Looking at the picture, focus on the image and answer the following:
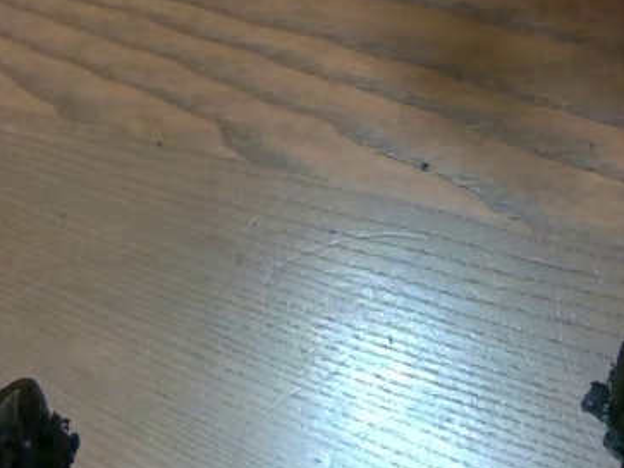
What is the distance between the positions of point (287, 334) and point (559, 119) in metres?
0.12

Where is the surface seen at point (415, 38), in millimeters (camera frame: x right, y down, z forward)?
(32, -60, 168)

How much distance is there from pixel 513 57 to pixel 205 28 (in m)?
0.10

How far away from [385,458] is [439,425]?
0.03 metres

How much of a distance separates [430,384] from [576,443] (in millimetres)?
47

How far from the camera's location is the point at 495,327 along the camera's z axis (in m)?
0.18

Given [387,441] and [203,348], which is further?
[203,348]

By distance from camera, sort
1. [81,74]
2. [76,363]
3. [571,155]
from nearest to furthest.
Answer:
[571,155] → [81,74] → [76,363]

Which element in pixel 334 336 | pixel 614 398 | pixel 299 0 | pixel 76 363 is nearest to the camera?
pixel 614 398

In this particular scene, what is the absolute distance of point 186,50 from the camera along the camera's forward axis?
0.656ft

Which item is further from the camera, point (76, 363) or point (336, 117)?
point (76, 363)

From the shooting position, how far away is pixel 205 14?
0.637 feet

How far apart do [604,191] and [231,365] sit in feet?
0.48

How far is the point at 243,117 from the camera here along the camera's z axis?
0.645 feet

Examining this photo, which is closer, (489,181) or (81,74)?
(489,181)

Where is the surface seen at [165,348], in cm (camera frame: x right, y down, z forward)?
(-6.0, 4.7, 23.2)

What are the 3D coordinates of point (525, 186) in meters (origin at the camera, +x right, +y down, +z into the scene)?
(0.063, -0.014, 0.165)

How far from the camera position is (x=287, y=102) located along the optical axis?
189 millimetres

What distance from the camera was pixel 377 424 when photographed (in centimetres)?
20.0

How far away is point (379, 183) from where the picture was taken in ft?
0.60

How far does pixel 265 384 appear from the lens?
0.708ft

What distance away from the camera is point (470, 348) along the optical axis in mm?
181

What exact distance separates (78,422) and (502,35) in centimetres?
24.1
